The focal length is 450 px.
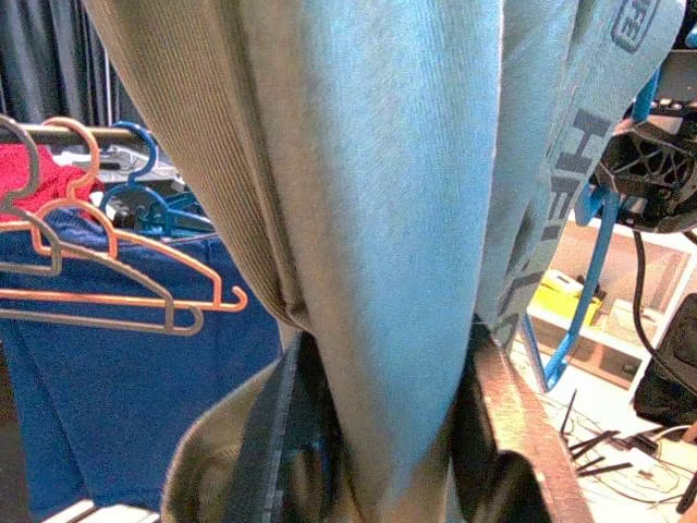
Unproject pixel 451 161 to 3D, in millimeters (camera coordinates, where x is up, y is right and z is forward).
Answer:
(14, 14, 64)

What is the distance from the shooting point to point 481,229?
0.07 m

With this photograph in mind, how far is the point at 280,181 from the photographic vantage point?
6.4 cm

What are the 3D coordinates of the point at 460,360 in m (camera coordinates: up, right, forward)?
(-0.017, 0.018, 0.073)

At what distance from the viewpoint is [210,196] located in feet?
0.26

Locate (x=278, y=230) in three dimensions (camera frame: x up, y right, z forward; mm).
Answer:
(4, -11, 70)

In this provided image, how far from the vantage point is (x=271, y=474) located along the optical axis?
0.204 ft

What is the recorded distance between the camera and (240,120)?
6.6cm

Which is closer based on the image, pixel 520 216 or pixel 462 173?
pixel 462 173

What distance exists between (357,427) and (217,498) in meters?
0.04

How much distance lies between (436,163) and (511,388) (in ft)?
0.12

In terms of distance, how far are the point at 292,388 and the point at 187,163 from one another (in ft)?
0.14

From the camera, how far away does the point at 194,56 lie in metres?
0.07

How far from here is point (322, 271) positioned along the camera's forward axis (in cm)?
6.3

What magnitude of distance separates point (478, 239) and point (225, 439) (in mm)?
62

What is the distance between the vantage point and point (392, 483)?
2.99 inches

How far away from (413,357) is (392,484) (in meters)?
0.03

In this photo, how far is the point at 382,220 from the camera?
0.06m

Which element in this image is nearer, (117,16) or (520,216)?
(117,16)

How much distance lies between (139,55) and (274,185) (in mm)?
32
